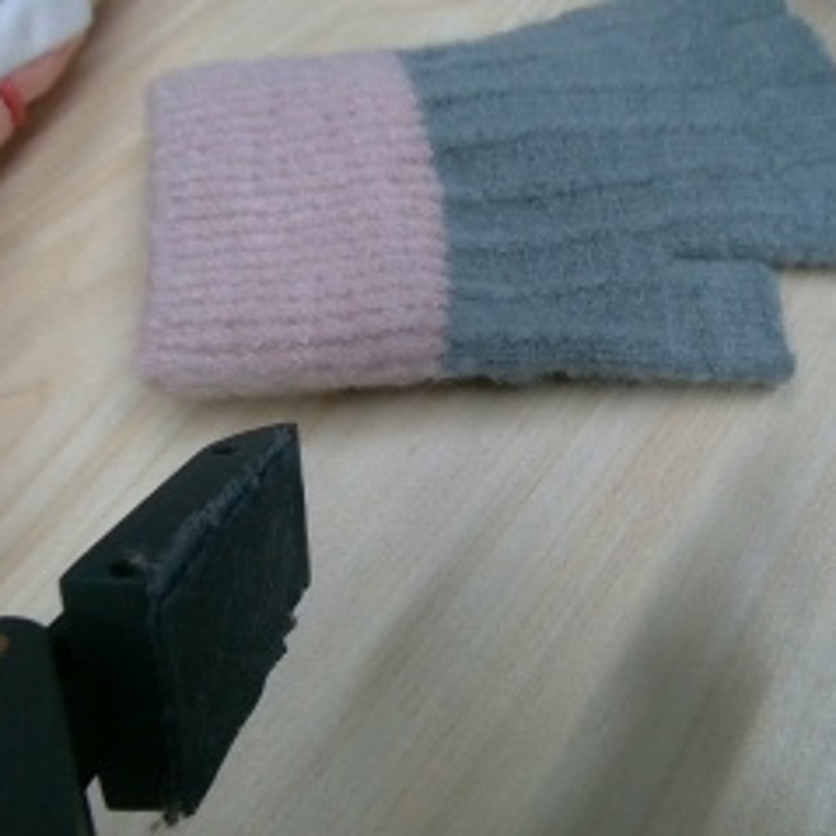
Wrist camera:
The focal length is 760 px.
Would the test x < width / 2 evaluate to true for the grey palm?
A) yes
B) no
B)

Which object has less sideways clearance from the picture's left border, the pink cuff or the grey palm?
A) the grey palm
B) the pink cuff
B)

